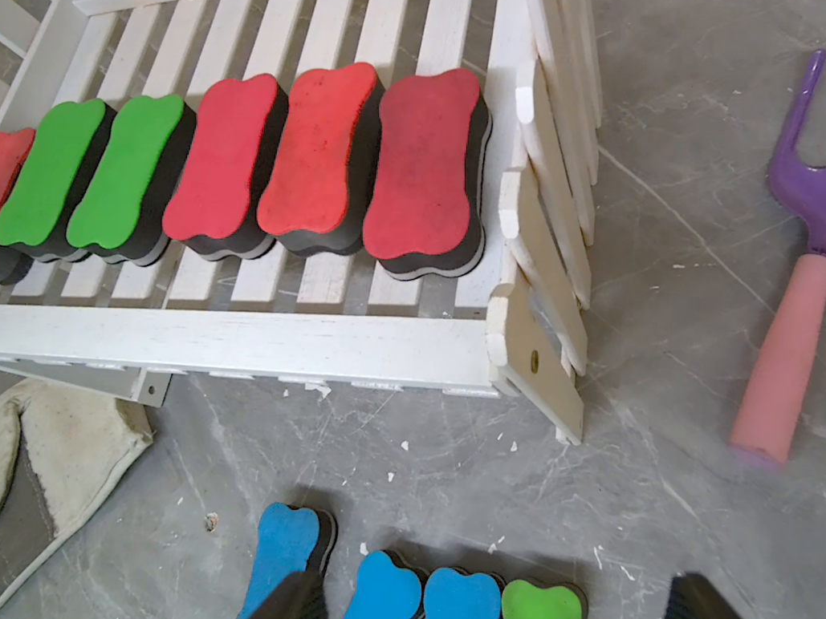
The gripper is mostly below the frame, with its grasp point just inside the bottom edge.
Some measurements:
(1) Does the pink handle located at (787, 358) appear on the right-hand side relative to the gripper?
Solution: Yes.
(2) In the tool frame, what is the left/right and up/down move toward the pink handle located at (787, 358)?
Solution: Right: 14.3 centimeters, then down: 5.4 centimeters.
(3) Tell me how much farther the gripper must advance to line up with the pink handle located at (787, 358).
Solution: Approx. 15.8 centimeters.
